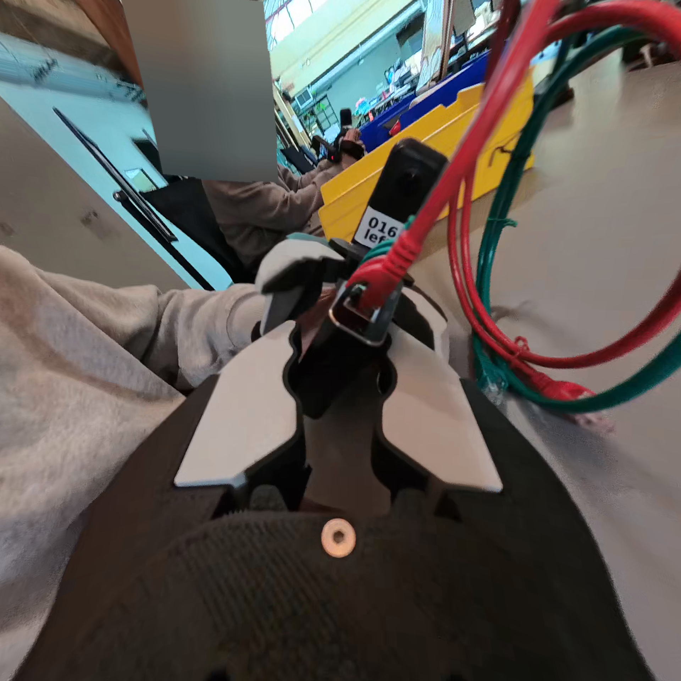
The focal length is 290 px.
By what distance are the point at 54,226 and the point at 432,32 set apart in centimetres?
431.6

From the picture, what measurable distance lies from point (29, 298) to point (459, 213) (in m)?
0.477

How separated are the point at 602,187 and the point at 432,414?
0.332m

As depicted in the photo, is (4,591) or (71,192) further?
(71,192)

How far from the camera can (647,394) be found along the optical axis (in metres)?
0.138

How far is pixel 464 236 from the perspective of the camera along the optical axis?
0.187m

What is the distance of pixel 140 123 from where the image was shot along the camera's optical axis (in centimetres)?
454.1

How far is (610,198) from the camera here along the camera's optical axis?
251mm

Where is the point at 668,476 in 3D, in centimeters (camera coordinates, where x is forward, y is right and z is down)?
(11.5, 13.2, 5.5)

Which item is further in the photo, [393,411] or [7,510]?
[7,510]

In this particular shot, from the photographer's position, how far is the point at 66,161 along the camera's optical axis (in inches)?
121.42

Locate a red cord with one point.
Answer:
(383,269)

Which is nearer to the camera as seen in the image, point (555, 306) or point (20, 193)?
point (555, 306)

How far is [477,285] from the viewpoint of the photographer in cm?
19.2

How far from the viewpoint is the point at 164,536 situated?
0.053m

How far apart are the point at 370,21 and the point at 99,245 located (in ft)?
17.842

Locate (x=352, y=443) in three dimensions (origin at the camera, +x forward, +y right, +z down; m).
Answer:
(0.209, 0.009, 0.076)

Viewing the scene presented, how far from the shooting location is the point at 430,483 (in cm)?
6.5
